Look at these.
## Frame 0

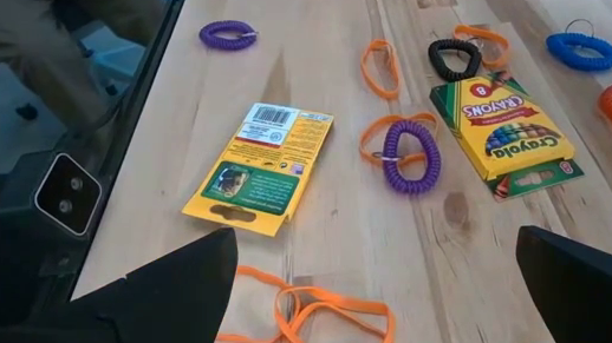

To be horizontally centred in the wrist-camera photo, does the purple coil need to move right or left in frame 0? Left.
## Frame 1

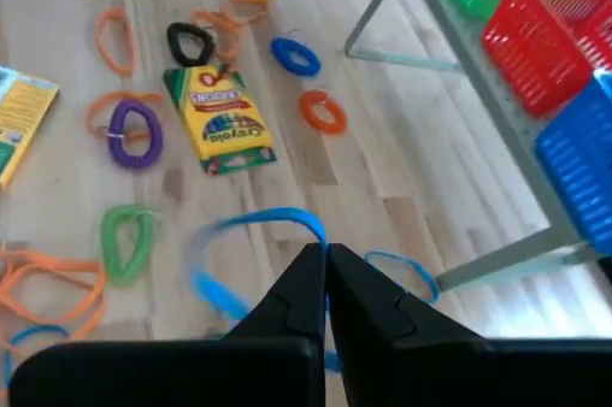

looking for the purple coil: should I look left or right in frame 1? Left.
